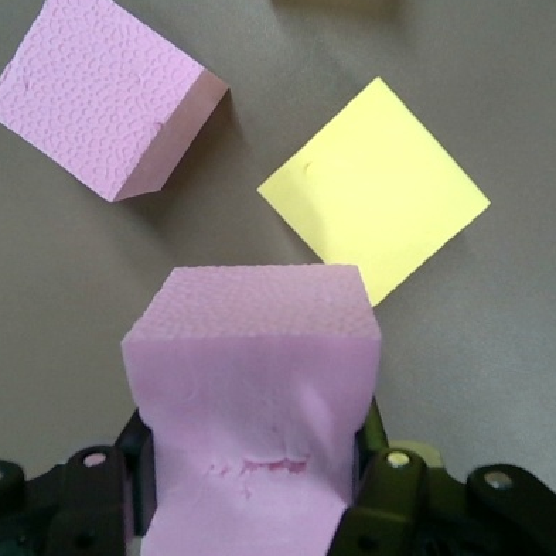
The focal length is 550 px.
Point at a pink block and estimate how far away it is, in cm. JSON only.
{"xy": [96, 91], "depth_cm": 19.7}
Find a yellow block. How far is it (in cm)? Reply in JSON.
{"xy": [372, 191], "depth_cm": 20.0}
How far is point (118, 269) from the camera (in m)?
0.267
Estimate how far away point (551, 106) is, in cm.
25.3
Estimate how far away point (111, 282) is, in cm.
26.8
